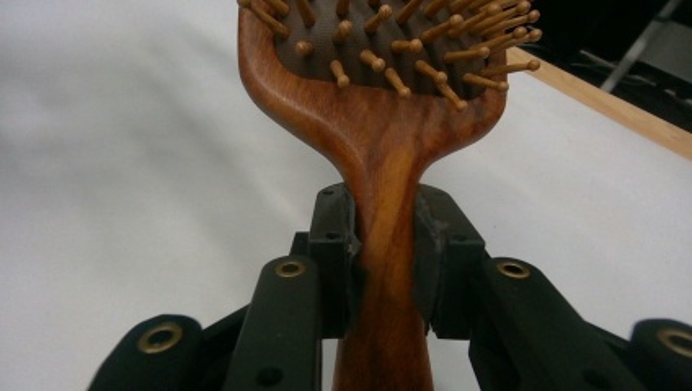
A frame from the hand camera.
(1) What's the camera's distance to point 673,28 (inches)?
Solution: Around 48.6in.
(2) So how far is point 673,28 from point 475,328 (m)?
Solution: Around 1.726m.
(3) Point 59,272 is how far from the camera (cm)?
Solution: Around 18.8cm.
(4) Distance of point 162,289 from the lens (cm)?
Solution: Around 18.9cm.
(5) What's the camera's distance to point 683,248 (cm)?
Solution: Around 25.0cm.
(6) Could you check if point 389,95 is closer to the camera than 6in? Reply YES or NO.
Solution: YES.
